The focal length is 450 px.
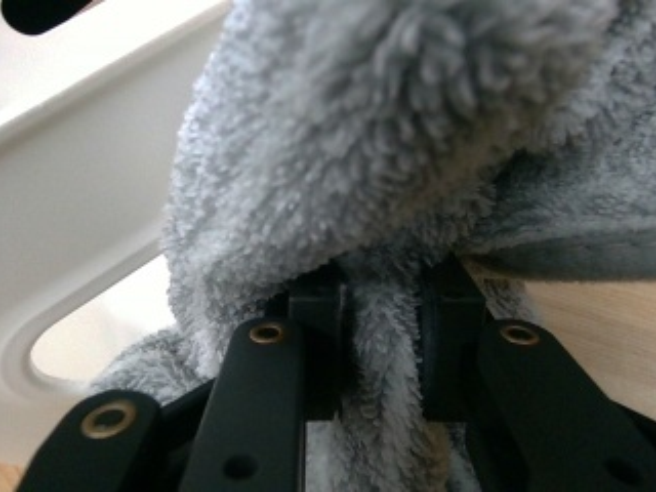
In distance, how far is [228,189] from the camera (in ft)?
0.248

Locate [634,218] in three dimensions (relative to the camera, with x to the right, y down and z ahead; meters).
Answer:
(0.054, -0.005, 0.079)

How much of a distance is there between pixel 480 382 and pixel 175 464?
4.6cm

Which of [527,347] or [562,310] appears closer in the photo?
[527,347]

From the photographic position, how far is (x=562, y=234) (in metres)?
0.085

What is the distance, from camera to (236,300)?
0.287ft

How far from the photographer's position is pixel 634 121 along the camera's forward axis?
0.078 m

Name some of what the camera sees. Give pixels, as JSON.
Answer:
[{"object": "towel", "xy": [423, 124]}]

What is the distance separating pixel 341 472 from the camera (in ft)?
0.274

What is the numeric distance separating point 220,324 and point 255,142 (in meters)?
0.041

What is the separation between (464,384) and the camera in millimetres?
74

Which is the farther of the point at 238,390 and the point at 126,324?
the point at 126,324

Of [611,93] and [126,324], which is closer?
[611,93]

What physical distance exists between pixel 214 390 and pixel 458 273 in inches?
1.88

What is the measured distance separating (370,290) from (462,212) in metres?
0.023

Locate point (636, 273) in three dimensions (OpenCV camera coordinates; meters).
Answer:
(0.060, 0.005, 0.086)

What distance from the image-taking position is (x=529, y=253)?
9.2 centimetres

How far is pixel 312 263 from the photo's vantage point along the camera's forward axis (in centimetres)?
7.9
